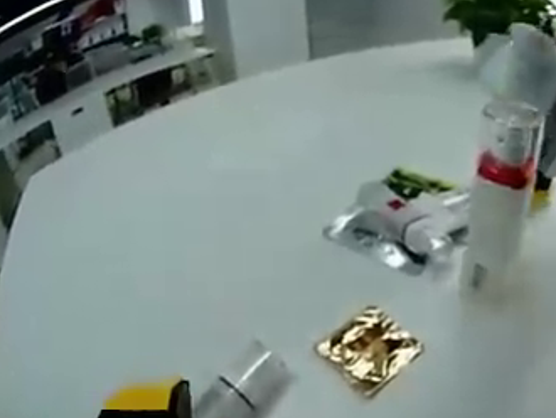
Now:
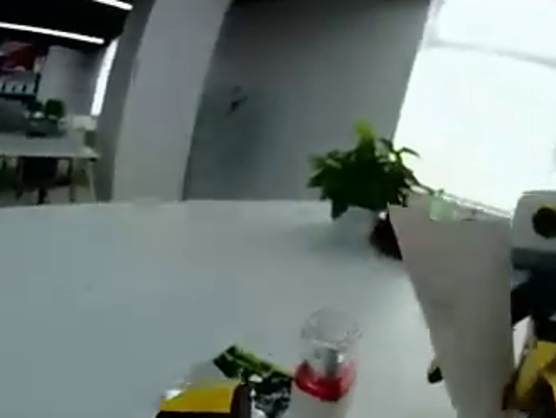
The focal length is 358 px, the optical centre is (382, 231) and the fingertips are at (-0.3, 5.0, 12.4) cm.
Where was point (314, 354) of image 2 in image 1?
[496, 139]
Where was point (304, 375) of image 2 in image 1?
[487, 162]
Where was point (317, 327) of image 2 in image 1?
[498, 110]
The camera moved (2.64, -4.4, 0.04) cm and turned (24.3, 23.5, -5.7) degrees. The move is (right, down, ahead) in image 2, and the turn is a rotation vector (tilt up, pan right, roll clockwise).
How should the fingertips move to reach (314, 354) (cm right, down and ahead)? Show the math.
Match in image 1: (496, 139)
Lens distortion: too large to triangulate
Depth by eye ≈ 23.1 cm
Right of the camera ≈ -4.7 cm
Down from the camera ≈ 8.4 cm
Offset = (right, down, depth) - fingertips = (-4.7, 8.4, 23.1) - (-0.3, 5.0, 12.4) = (-4.4, 3.4, 10.7) cm
Between the fingers? no
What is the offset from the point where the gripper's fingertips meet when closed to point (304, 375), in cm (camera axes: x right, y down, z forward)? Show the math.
Match in image 1: (487, 162)
Lens distortion: too large to triangulate
Depth by eye ≈ 23.8 cm
Right of the camera ≈ -5.6 cm
Down from the camera ≈ 10.3 cm
Offset = (right, down, depth) - fingertips = (-5.6, 10.3, 23.8) - (-0.3, 5.0, 12.4) = (-5.3, 5.3, 11.4) cm
Between the fingers? no
